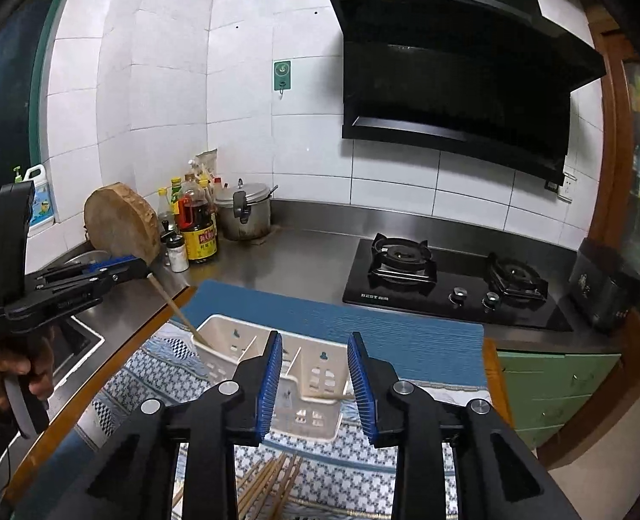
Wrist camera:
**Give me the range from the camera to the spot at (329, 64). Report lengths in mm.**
785 mm

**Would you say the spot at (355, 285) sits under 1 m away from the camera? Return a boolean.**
true

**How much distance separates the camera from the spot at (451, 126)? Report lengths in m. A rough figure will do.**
0.73 m

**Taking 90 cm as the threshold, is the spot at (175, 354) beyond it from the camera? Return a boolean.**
false

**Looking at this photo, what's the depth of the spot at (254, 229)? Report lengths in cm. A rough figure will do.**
95 cm

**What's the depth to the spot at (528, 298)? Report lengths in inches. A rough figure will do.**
26 in

